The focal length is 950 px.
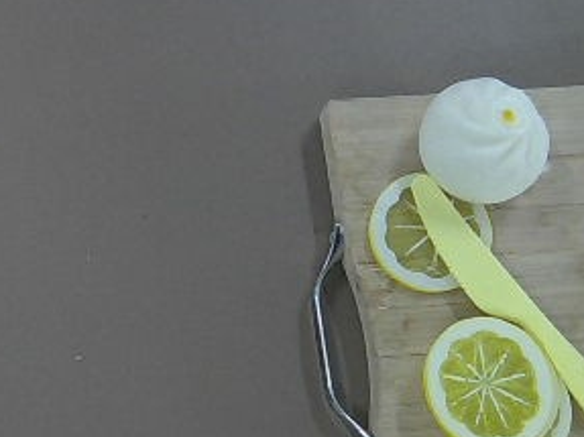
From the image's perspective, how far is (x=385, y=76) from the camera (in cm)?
49.7

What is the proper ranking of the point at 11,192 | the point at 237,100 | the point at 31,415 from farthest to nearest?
the point at 237,100 → the point at 11,192 → the point at 31,415

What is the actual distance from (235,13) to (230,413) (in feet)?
0.67

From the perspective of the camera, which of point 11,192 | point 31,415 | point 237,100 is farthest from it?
point 237,100

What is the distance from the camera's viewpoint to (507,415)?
414mm

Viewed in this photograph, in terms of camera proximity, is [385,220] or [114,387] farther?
[385,220]

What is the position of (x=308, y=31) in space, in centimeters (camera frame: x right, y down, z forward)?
(0.7, -9.5, 49.7)

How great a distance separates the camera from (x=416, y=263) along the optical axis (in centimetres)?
44.3

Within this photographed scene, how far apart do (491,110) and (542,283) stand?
0.278 ft

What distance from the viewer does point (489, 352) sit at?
422mm

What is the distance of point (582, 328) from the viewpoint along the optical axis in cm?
45.3

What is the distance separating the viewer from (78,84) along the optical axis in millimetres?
461

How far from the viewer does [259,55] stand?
486 mm

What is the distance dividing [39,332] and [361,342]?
0.486 feet

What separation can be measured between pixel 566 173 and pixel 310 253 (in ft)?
0.43

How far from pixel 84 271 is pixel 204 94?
0.11 meters

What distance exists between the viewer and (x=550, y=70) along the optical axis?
1.697 feet

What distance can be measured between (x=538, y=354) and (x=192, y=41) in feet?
0.73

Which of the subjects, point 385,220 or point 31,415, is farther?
point 385,220

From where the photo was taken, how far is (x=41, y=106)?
45.3 centimetres

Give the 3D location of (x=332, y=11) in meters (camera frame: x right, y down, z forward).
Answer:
(0.020, -0.106, 0.504)

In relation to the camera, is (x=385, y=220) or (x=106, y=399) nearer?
(x=106, y=399)

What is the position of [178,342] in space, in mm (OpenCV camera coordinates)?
(-52, 56, 426)
